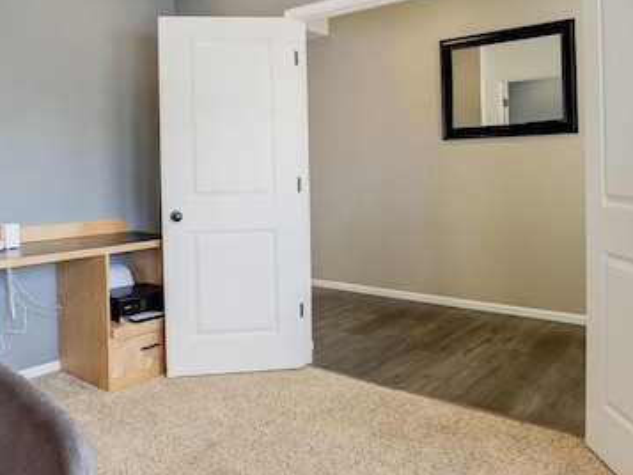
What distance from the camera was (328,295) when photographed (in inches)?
207

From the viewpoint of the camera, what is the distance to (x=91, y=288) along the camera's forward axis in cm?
294

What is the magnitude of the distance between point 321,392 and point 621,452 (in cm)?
129

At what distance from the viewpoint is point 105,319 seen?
2.89 meters

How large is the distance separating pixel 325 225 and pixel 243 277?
2378mm

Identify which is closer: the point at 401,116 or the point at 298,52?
the point at 298,52

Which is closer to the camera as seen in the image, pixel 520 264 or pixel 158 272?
pixel 158 272

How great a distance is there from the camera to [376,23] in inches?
195

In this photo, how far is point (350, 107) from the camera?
5214mm

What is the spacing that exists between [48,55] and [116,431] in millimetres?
2107

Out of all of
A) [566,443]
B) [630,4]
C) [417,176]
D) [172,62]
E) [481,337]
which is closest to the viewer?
[630,4]

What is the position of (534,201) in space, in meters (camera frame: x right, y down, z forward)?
(1.59, -0.29, 4.43)

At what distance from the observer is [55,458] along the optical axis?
0.47 m

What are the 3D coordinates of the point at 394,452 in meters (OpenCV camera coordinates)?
(0.30, 0.86, 2.39)

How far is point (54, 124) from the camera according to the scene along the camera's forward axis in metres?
3.09

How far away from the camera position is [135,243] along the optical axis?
9.98 ft

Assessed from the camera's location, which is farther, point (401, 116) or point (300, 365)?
point (401, 116)

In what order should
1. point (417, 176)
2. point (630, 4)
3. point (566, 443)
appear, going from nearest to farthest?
1. point (630, 4)
2. point (566, 443)
3. point (417, 176)

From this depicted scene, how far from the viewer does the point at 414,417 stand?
2.73 metres

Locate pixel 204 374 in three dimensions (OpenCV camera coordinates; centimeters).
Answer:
(-65, 77, 319)

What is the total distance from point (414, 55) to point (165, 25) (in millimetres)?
2501

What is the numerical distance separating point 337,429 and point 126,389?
117 cm

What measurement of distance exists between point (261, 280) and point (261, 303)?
0.43 ft
